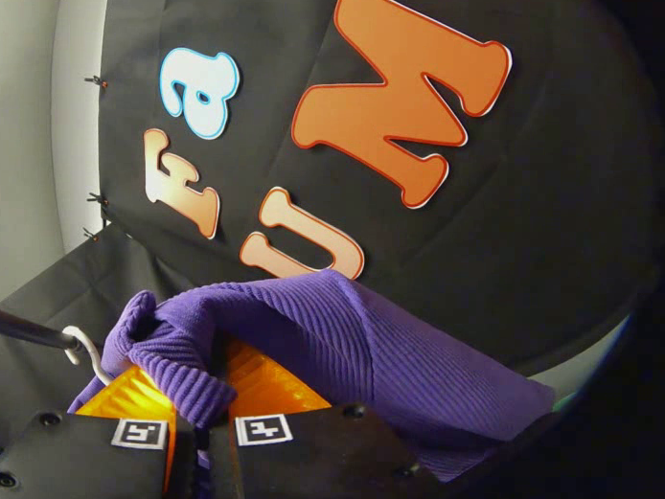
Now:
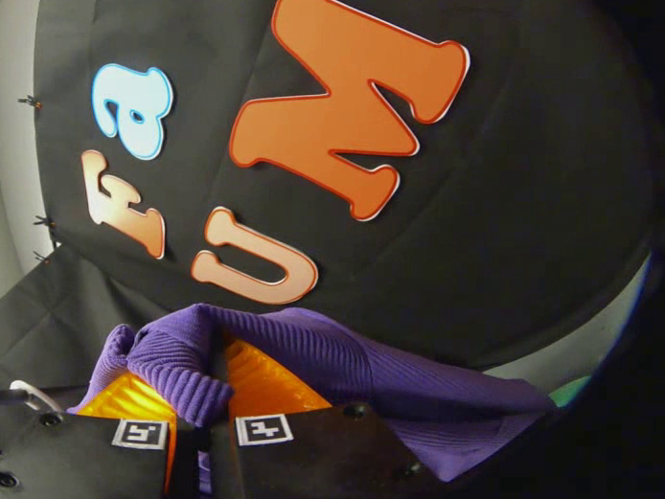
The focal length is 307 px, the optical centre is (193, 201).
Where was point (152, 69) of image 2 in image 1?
[221, 54]
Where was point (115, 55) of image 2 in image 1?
[184, 39]
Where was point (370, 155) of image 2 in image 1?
[422, 143]
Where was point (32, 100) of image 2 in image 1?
[98, 79]
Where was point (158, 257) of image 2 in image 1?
[209, 237]
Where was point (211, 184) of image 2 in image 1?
[269, 165]
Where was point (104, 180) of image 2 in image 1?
[165, 158]
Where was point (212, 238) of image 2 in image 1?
[265, 218]
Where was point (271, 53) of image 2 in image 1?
[333, 44]
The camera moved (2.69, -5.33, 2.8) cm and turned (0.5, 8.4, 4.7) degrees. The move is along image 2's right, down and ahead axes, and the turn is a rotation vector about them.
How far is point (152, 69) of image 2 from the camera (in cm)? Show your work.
Match in image 1: (221, 54)
Lens distortion: too large to triangulate
Estimated depth ≈ 59.6 cm
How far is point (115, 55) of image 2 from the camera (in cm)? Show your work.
Match in image 1: (184, 39)
Lens distortion: too large to triangulate
Estimated depth ≈ 61.9 cm
